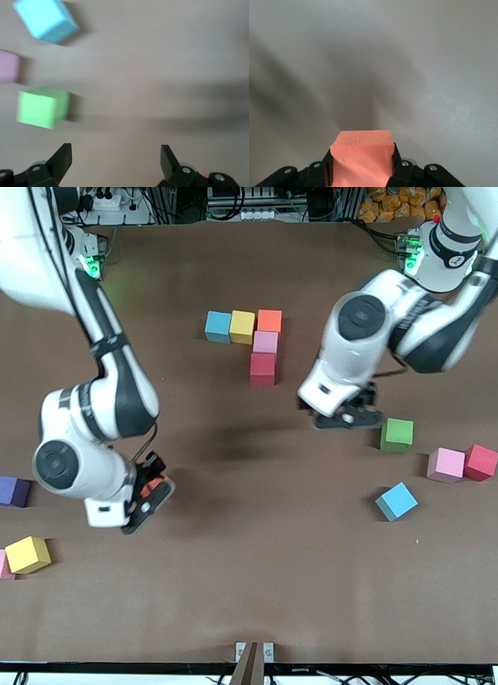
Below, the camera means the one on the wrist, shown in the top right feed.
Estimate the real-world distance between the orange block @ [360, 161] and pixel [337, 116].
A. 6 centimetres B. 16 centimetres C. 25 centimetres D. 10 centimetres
B
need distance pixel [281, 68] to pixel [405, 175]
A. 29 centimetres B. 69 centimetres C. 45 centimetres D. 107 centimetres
A
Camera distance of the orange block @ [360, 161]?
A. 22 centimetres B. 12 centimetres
B
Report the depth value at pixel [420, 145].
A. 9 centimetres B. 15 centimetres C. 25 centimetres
C
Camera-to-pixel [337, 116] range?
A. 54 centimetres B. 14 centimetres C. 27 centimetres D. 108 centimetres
C
